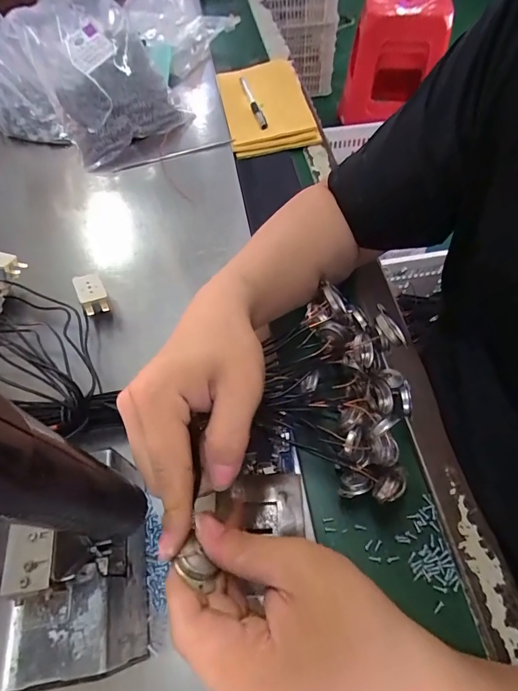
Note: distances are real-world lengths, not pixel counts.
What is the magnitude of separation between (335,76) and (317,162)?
1988mm

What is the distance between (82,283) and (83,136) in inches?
10.77

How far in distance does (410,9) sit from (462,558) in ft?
6.207

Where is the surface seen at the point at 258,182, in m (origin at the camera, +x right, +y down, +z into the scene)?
(0.000, -0.246, 0.613)

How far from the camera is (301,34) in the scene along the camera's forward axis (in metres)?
1.886

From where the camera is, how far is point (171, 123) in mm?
602

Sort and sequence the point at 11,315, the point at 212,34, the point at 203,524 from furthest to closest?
the point at 212,34 > the point at 11,315 > the point at 203,524

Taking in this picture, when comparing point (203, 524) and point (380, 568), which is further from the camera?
point (380, 568)

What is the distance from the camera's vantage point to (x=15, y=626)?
22.3 cm

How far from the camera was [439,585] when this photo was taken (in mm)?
305

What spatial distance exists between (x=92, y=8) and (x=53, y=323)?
494 mm

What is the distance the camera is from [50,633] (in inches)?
8.66

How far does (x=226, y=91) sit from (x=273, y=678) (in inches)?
28.59

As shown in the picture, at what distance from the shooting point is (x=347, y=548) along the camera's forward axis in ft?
1.049

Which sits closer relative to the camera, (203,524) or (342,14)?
(203,524)

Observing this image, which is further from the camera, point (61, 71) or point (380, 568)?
point (61, 71)

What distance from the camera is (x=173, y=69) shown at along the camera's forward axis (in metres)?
0.684

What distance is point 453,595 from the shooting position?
30.1 centimetres

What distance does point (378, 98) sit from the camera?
1715mm

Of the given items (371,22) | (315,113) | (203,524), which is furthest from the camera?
(371,22)

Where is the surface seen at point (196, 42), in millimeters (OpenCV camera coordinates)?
(-110, -532, 710)

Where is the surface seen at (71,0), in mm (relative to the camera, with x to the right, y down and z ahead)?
(-260, -477, 560)

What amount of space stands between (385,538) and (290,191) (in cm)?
51.0
